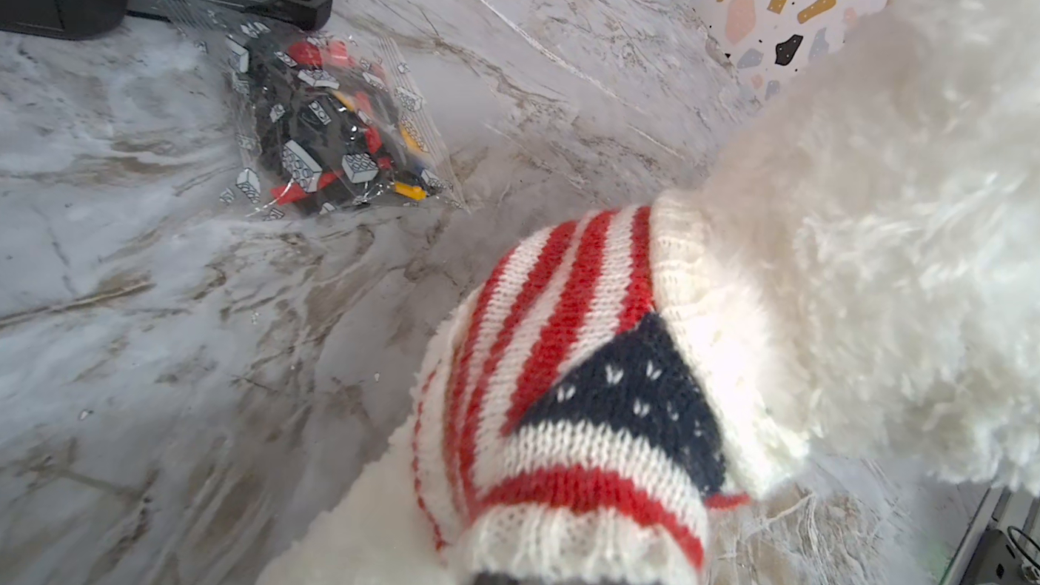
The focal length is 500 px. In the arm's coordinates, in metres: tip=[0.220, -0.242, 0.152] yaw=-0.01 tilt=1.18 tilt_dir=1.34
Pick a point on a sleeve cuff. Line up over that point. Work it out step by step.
Sleeve cuff: at (571, 535)
Going straight down, the gripper lands at: (560, 575)
Gap right in the image ≈ -0.008 m (as if seen from straight overhead; perspective puts the point's pixel right of the landing spot)
Gap up in the image ≈ 0.002 m
Image right, in the arm's axes = (cos(yaw), sin(yaw)) = (cos(-0.01), sin(-0.01)) = (1.000, -0.010)
Image up, in the arm's axes = (-sin(yaw), cos(yaw)) = (0.010, 1.000)
Move = gap right × image right + gap up × image up = -0.008 × (1.000, -0.010) + 0.002 × (0.010, 1.000) = (-0.008, 0.002) m
New position = tip + move = (0.220, -0.242) + (-0.008, 0.002) = (0.212, -0.240) m
Length of the move = √((-0.008)² + 0.002²) = 0.008 m
Lined up to begin with (within 0.02 m)? 0.008 < 0.02, so yes
